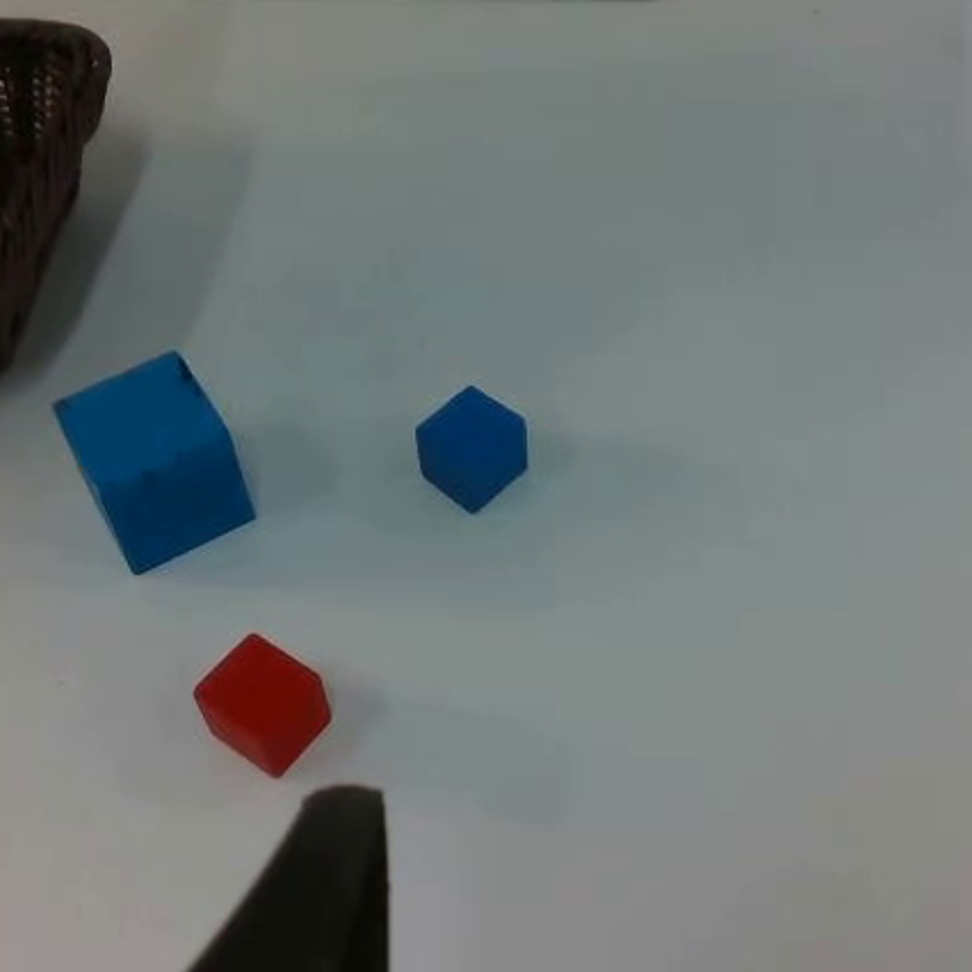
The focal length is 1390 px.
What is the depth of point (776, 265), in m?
0.581
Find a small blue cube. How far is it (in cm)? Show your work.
Position in the image: (475, 436)
Edges: (432, 482), (514, 410)
Size in pixels = sqrt((514 - 432)**2 + (482 - 410)**2) = 109 px
Actual size ~ 4.1 cm
Depth = focal length * actual size / size in pixels = 1390 * 4.1 / 109 = 52.3 cm
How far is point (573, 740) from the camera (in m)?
0.444
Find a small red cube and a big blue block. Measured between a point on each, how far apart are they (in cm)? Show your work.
Small red cube: at (261, 699), depth ~ 43.3 cm
Big blue block: at (151, 443), depth ~ 47.5 cm
Difference in the image plane ~ 9.2 cm
Depth difference = 47.5 - 43.3 = 4.2 cm
Distance = sqrt(difference in the image plane**2 + depth difference**2) = sqrt(9.2**2 + 4.2**2) = 10.1 cm
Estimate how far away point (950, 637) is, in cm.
45.6
